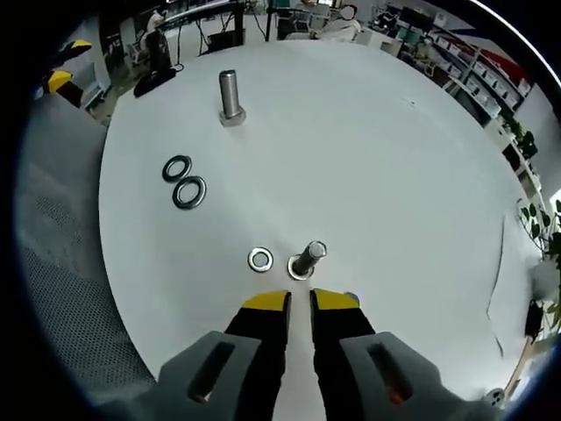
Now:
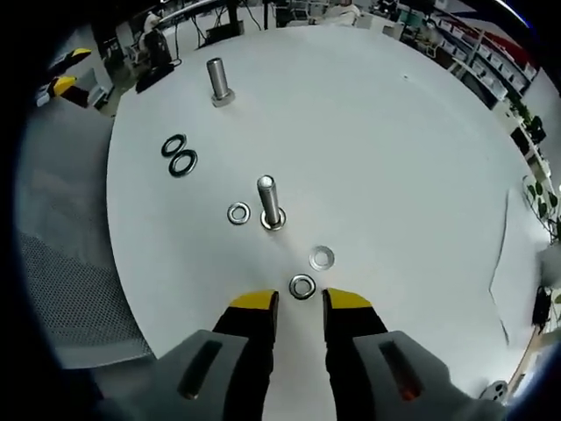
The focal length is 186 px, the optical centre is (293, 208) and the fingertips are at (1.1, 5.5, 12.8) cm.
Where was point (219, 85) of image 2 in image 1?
[230, 102]
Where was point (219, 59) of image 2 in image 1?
[233, 72]
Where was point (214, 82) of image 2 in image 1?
[225, 97]
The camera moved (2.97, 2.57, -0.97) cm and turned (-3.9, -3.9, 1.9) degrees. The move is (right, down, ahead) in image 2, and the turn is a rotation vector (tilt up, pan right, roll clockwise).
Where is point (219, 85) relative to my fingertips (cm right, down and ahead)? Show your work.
Match in image 1: (230, 102)
Lens distortion: too large to triangulate
Depth ≈ 18.1 cm
Right of the camera ≈ -9.3 cm
Down from the camera ≈ -15.5 cm
From the fingertips = (right, down, depth) − fingertips = (-9.3, -15.5, 18.1) − (1.1, 5.5, 12.8) = (-10.4, -21.0, 5.3) cm
If I closed now, would that point be between the fingertips? no
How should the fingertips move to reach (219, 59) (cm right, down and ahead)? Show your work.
Match in image 1: (233, 72)
Lens distortion: too large to triangulate
Depth ≈ 15.0 cm
Right of the camera ≈ -8.6 cm
Down from the camera ≈ -17.4 cm
From the fingertips = (right, down, depth) − fingertips = (-8.6, -17.4, 15.0) − (1.1, 5.5, 12.8) = (-9.7, -22.9, 2.2) cm
If I closed now, would that point be between the fingertips? no
